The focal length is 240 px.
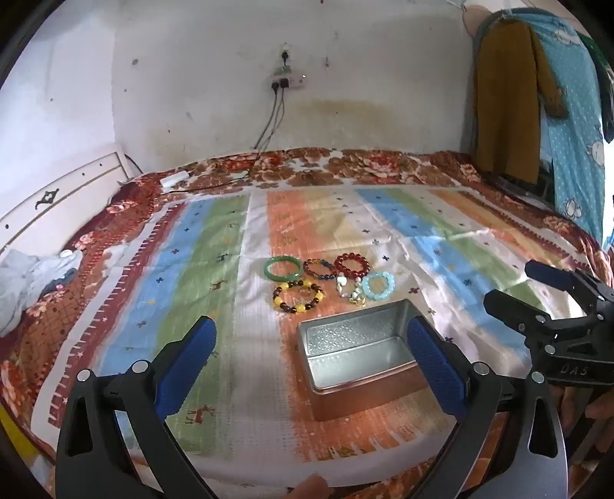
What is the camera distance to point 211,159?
3.466 feet

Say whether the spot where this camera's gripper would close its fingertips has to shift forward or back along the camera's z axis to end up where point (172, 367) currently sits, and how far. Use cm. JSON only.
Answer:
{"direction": "back", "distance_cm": 6.2}

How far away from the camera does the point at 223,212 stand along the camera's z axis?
67.5cm

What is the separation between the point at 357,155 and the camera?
1087 millimetres

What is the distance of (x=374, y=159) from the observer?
1.065 m

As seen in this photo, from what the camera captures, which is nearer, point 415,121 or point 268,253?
point 268,253

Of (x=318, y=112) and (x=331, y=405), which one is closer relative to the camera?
(x=331, y=405)

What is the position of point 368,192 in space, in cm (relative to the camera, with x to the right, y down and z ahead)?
(21.0, -22.2, 82.5)

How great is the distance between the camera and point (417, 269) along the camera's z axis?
43.3 cm

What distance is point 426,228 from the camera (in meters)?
0.577

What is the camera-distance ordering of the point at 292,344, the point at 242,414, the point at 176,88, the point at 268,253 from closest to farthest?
the point at 242,414, the point at 292,344, the point at 268,253, the point at 176,88

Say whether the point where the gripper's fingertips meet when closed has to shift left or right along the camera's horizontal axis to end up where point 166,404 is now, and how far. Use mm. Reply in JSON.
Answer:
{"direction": "left", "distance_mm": 50}

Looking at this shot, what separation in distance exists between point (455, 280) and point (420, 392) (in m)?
0.268

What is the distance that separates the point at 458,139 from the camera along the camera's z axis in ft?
3.825

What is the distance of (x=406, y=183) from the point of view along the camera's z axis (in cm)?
95.7

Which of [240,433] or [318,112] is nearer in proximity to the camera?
[240,433]

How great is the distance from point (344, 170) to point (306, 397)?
961mm

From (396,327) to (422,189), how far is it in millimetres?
792

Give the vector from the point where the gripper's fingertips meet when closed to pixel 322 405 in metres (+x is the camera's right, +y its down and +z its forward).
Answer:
(0.011, 0.105, 0.053)

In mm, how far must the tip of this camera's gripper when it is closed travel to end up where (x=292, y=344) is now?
191

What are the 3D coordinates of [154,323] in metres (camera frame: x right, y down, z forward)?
(-0.251, 0.113, 0.306)

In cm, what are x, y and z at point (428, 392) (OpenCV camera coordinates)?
(13.6, 16.2, 21.6)

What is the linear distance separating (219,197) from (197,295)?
1.700ft

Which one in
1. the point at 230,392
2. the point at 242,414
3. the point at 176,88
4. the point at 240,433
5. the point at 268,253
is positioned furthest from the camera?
the point at 176,88

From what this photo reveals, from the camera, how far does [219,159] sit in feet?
3.466

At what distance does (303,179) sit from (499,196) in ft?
3.157

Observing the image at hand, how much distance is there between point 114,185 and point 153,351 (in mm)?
1066
